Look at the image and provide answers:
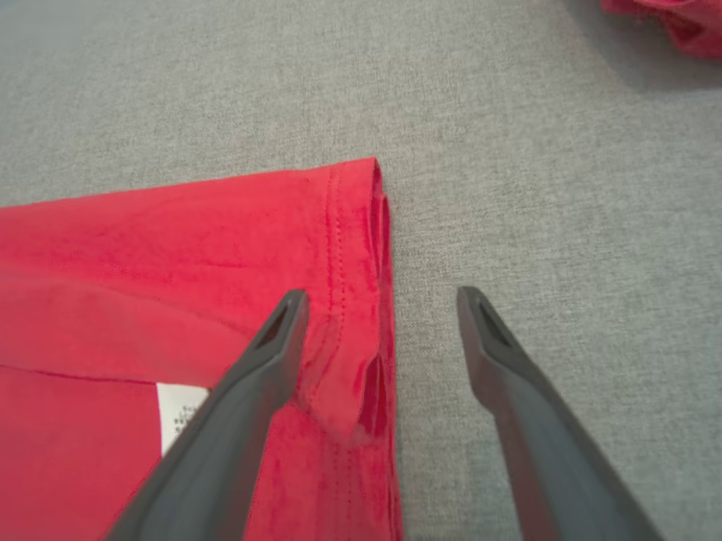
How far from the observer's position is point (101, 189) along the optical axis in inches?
7.03

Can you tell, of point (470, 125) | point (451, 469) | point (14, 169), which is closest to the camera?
point (451, 469)

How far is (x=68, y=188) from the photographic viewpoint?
184mm

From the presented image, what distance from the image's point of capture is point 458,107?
155 millimetres

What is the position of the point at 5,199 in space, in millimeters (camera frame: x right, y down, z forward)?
(-188, -38, 191)

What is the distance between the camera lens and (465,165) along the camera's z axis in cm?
14.5

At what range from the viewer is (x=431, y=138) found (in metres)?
0.152

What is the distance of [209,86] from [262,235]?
9.9 cm

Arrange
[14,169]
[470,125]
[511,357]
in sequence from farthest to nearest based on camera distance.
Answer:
[14,169], [470,125], [511,357]

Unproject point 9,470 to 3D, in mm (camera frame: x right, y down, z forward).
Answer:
(-145, 83, 147)

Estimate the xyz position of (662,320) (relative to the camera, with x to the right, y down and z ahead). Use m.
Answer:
(0.098, 0.016, 0.116)

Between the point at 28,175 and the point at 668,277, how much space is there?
0.966 ft

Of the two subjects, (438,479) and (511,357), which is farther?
(438,479)

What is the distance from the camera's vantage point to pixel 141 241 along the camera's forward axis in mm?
158

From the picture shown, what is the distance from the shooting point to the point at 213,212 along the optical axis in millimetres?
151

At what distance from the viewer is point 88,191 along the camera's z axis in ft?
0.590

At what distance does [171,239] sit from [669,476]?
0.193m

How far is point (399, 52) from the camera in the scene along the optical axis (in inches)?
6.75

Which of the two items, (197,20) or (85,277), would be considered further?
(197,20)

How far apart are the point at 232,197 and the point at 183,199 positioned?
0.023m

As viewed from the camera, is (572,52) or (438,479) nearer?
(438,479)

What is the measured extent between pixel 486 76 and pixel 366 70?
5.4cm

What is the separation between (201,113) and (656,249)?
0.201m
